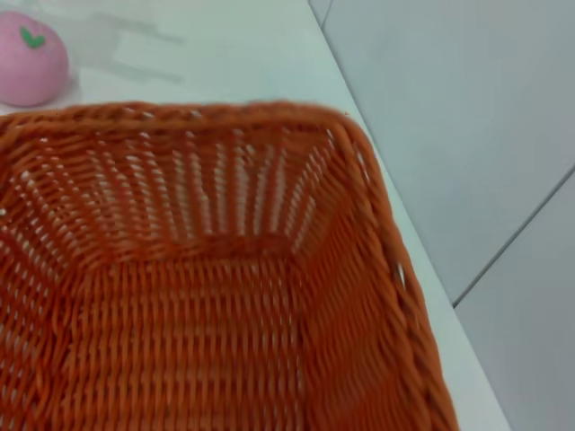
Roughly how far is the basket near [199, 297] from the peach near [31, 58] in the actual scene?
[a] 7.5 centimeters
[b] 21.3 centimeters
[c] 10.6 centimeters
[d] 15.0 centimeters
[b] 21.3 centimeters

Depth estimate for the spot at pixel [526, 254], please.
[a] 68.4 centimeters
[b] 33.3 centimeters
[b] 33.3 centimeters

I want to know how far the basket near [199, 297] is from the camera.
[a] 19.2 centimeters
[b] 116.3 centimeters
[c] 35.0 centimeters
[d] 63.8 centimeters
[c] 35.0 centimeters

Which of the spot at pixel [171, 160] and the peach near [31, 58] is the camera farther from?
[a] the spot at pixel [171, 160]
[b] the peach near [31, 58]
[b] the peach near [31, 58]

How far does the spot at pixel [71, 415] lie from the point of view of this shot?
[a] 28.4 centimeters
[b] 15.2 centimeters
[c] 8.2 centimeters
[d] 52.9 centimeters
[a] 28.4 centimeters

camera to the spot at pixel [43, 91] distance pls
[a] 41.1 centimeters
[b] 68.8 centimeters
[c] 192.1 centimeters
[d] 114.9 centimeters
[a] 41.1 centimeters

